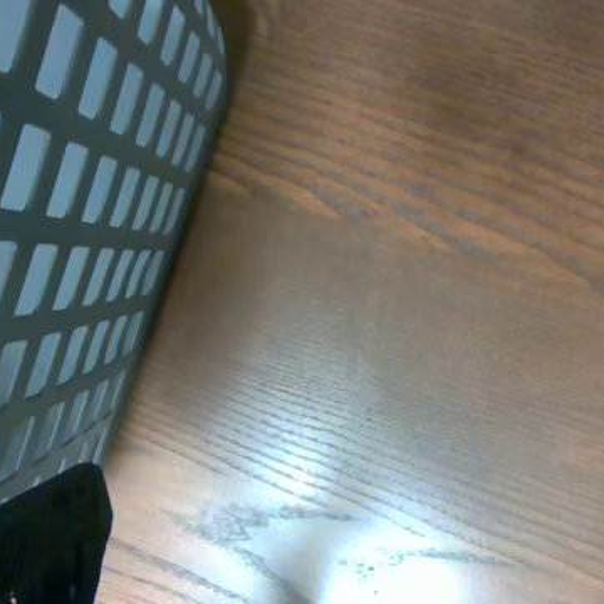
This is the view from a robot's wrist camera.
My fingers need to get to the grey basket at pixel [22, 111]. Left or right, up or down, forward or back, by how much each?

10.0 cm left, 5.3 cm up and 9.5 cm forward, relative to the hand.

